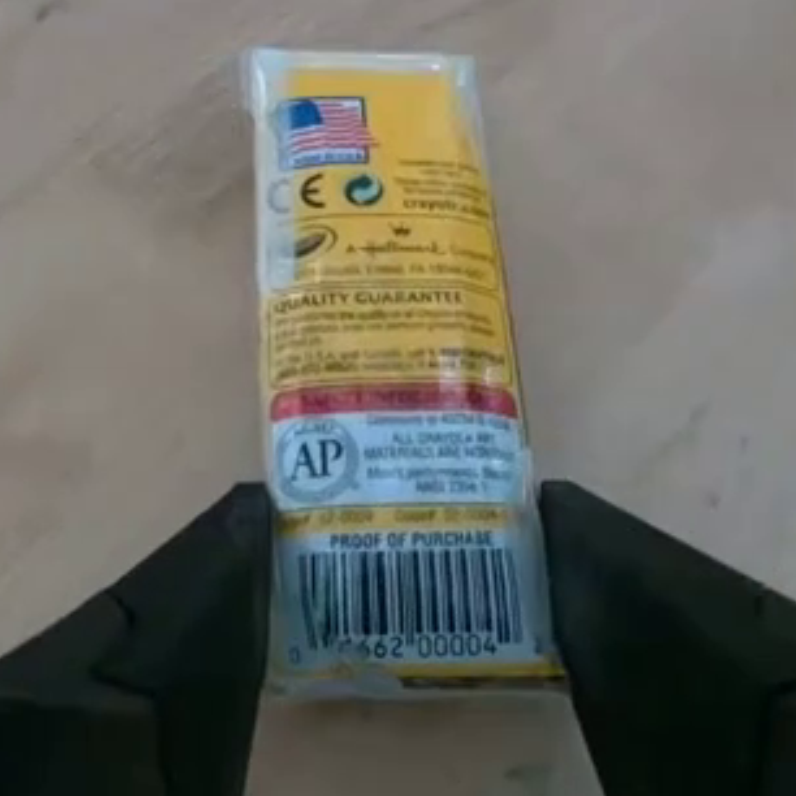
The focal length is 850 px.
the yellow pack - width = 3.1 cm
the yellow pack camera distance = 9.0 cm
